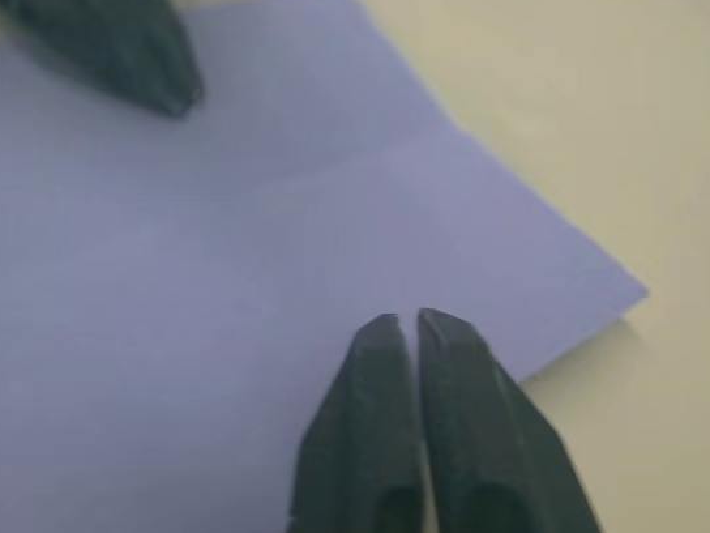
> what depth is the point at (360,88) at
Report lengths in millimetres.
Its depth is about 149 mm.
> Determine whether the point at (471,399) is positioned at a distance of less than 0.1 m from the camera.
yep
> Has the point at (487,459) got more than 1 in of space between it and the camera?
yep
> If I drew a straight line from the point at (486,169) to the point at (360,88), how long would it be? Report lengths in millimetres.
The distance is about 43 mm.
